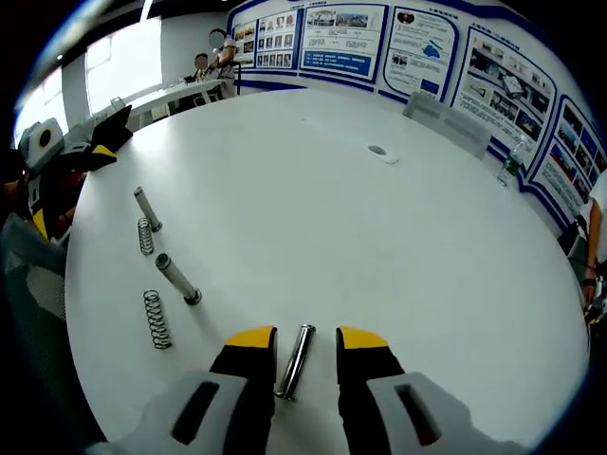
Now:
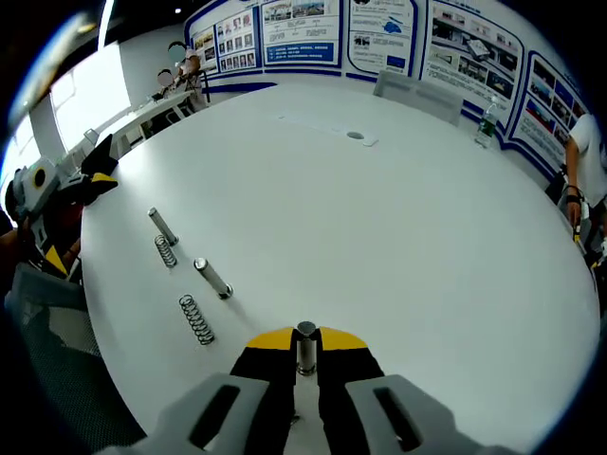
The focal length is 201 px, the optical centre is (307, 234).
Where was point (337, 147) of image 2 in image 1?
[355, 159]
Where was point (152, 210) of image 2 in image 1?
[138, 190]
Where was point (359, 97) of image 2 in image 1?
[388, 115]
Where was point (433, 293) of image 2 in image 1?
[432, 344]
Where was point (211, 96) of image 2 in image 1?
[242, 88]
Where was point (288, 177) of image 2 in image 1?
[295, 182]
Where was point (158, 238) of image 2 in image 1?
[142, 220]
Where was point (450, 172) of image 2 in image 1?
[470, 208]
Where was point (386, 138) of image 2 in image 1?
[409, 160]
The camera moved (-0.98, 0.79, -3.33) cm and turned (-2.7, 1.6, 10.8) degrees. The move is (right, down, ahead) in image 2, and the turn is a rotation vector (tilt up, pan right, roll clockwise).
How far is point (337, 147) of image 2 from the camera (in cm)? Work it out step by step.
In image 1: (355, 159)
Lens distortion: too large to triangulate
Estimated depth ≈ 35.6 cm
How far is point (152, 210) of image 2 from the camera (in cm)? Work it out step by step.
In image 1: (138, 190)
Lens distortion: too large to triangulate
Estimated depth ≈ 17.2 cm
